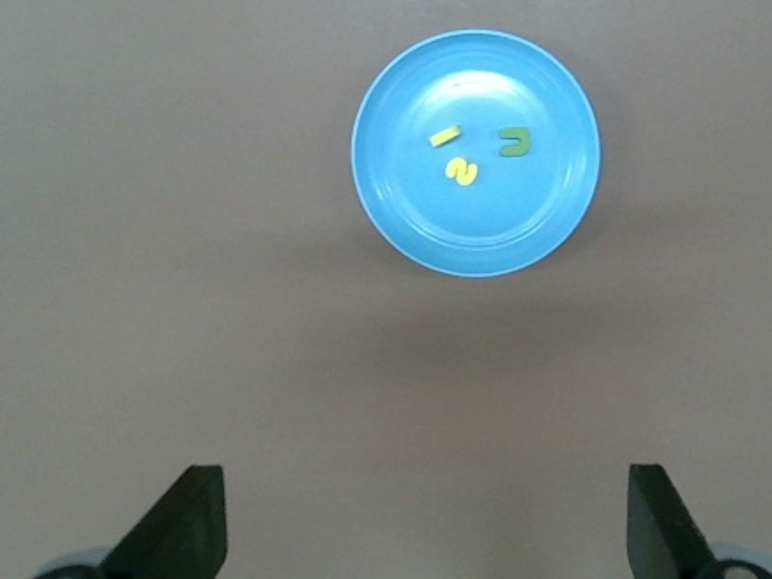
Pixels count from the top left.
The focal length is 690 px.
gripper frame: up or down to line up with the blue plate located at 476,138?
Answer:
up
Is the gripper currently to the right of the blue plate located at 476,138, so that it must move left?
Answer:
No.
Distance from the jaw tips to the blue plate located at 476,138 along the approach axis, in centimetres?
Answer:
40.6
